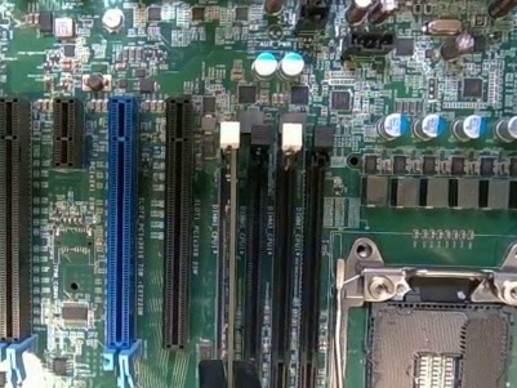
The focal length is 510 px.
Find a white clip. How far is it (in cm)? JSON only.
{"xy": [228, 137], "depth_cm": 16.8}
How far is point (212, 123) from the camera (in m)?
0.185
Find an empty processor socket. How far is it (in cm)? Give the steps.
Location: (441, 357)
Edges: (369, 373), (506, 381)
Span in pixels = √((506 − 369)² + (381 − 373)²) = 137 px
Real span ≈ 4.9 cm
Depth = focal length × real span / span in pixels = 510 × 4.9 / 137 = 18.2 cm
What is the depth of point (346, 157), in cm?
18.3
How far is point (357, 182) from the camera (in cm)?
18.3
